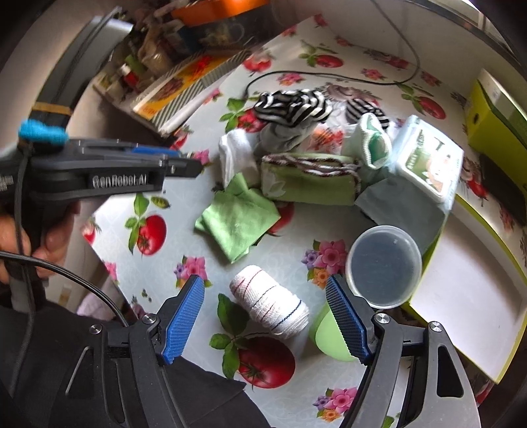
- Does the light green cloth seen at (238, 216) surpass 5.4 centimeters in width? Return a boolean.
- True
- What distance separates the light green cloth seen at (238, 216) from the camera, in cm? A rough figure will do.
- 24 centimeters.
